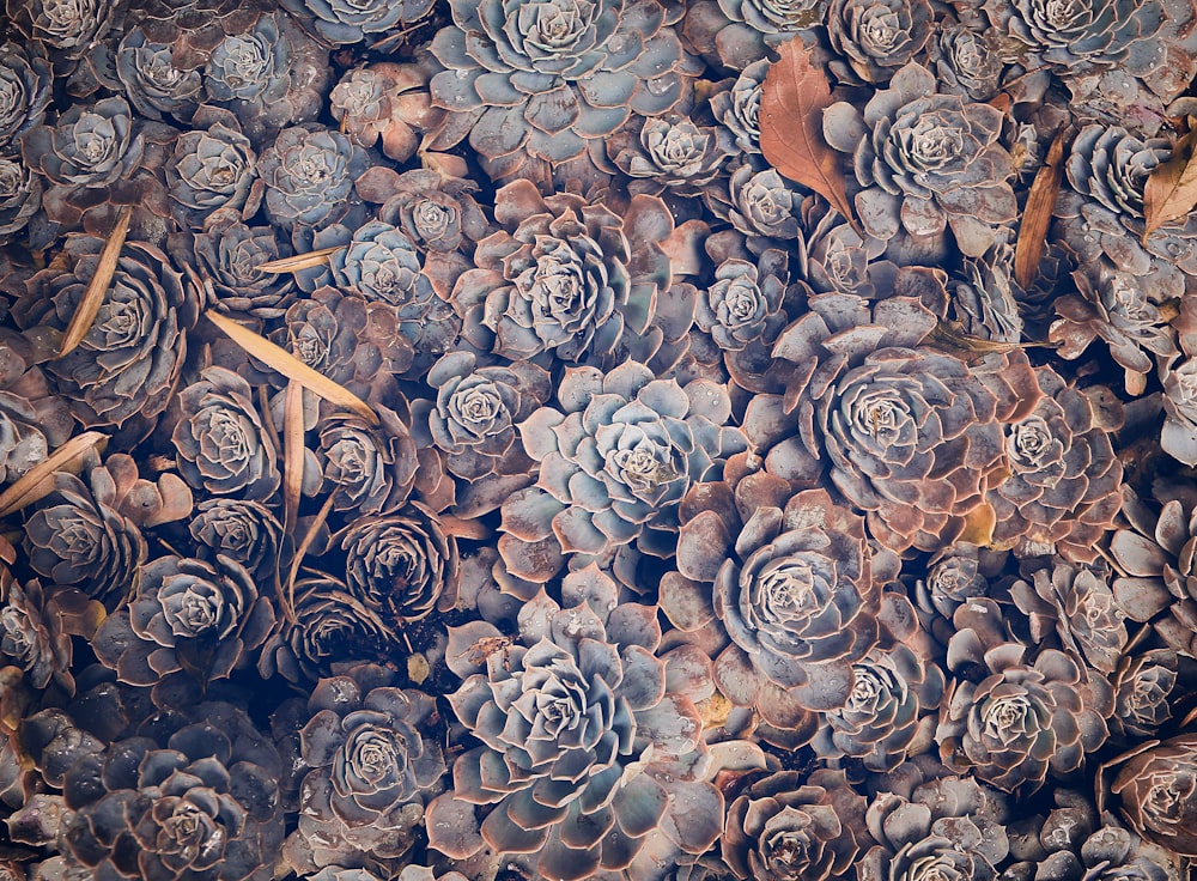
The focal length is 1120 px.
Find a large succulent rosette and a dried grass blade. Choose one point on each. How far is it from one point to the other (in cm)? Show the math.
Large succulent rosette: at (612, 465), depth ≈ 45.3 cm
Dried grass blade: at (292, 366), depth ≈ 47.8 cm
Difference across the image ≈ 14.2 cm
Depth difference = 47.8 − 45.3 = 2.5 cm
Total distance = √(difference across the image² + depth difference²) = √(14.2² + 2.5²) = 14.4 cm
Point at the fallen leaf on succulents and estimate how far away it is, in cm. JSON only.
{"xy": [801, 126], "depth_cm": 49.2}
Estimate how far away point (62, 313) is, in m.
0.46
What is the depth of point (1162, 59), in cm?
50.0
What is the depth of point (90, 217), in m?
0.47
